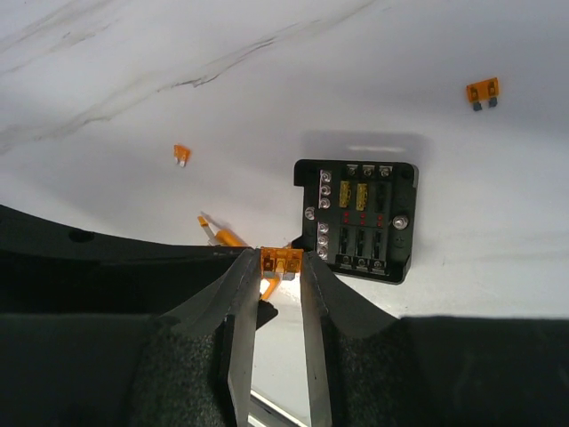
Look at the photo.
**Let me know the depth of pixel [164, 199]. (Unit: millimeters)**
about 381 mm

**How far is pixel [281, 380] from where the picture was taken? (Unit: millimeters)**
about 339 mm

**the depth at pixel [133, 158]? (Unit: millimeters)**
about 395 mm

**Need depth of pixel [392, 255] from the camera. (Unit: millimeters)**
about 255 mm

